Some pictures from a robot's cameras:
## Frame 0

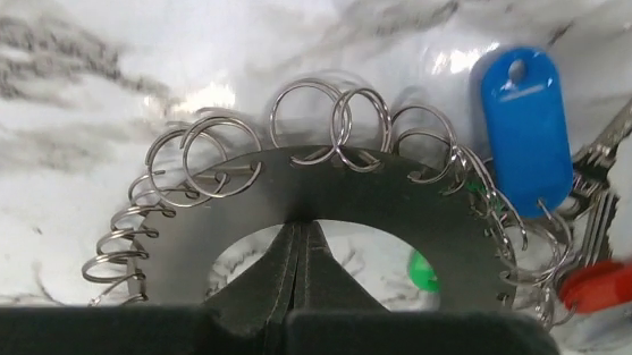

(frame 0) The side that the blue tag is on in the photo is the right.
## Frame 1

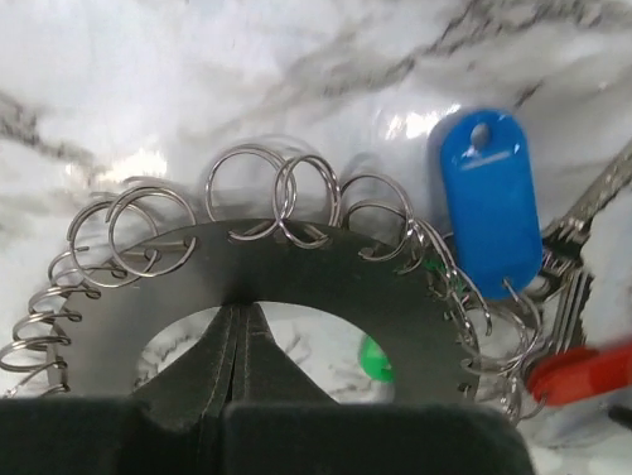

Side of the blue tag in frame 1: right.
